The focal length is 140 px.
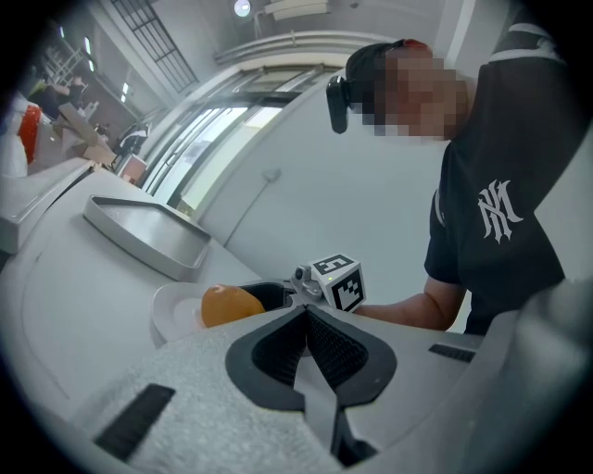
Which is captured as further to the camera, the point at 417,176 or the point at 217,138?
the point at 217,138

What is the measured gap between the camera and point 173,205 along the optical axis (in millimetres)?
1272

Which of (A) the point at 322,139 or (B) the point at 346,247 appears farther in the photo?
(A) the point at 322,139

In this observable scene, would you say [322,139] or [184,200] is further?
[184,200]

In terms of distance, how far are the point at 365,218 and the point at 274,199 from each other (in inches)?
19.42

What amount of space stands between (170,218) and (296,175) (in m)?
0.661

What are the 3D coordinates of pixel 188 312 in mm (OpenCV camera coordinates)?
(-143, 100, 143)

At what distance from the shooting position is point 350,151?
760 mm

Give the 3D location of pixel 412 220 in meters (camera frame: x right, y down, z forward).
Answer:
(0.604, -0.084, 0.609)

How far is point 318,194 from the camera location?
2.382ft

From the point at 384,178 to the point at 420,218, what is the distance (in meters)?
0.294

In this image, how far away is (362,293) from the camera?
0.627ft

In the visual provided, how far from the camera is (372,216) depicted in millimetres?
652

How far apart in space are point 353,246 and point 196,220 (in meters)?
0.937

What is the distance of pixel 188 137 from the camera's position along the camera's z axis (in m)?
1.543

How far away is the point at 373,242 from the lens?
622mm

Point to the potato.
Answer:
(228, 303)

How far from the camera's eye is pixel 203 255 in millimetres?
312
